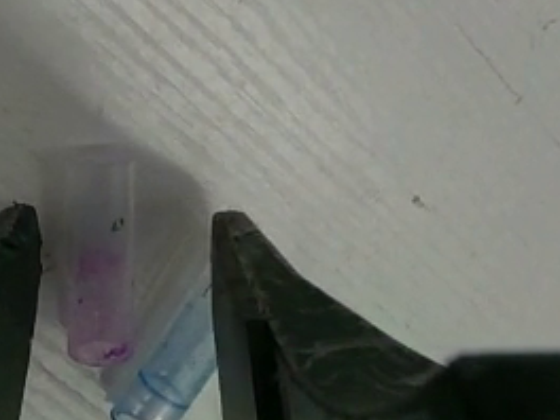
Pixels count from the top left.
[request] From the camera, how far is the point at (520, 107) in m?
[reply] 0.177 m.
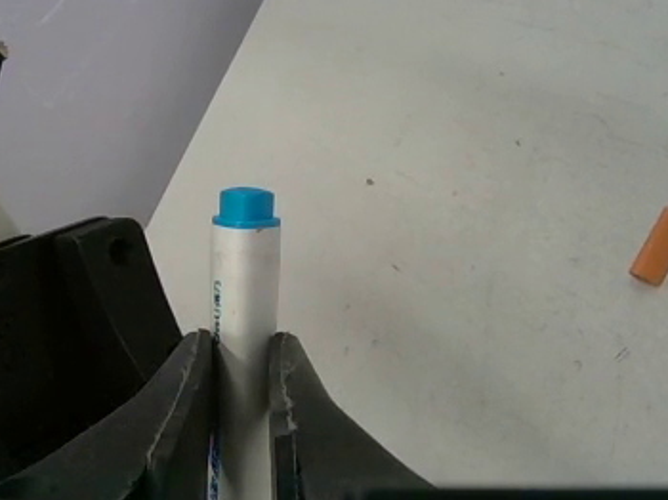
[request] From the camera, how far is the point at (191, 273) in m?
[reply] 0.596 m.
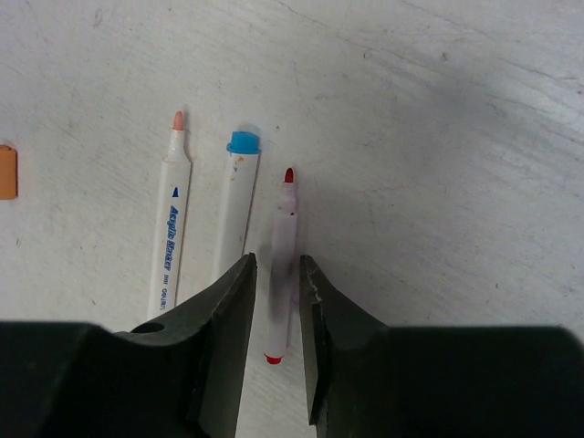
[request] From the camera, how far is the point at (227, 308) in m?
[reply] 0.091 m.
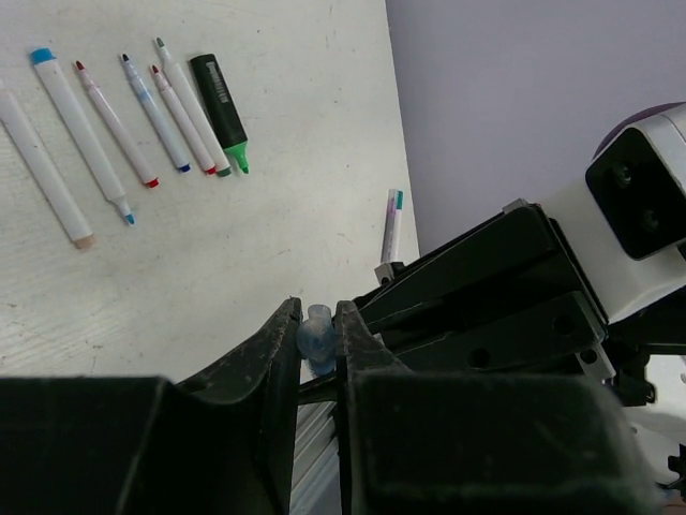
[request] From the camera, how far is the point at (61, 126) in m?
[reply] 0.256 m.
